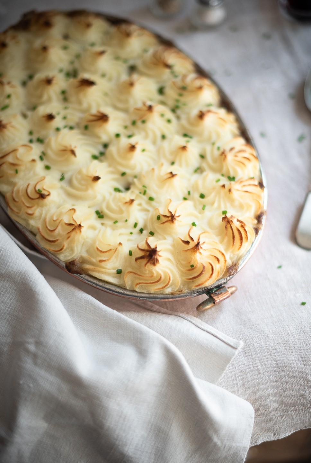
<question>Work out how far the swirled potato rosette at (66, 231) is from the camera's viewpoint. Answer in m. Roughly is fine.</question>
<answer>0.50 m</answer>
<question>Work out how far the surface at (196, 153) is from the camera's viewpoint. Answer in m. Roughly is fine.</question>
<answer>0.56 m</answer>
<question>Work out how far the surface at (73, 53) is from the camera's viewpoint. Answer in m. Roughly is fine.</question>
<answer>0.62 m</answer>
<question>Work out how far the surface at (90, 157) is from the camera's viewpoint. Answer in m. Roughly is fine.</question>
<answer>0.55 m</answer>
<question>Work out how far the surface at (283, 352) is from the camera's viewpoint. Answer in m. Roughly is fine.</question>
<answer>0.50 m</answer>
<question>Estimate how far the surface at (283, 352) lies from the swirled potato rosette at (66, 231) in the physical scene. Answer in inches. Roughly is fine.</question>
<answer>8 in</answer>
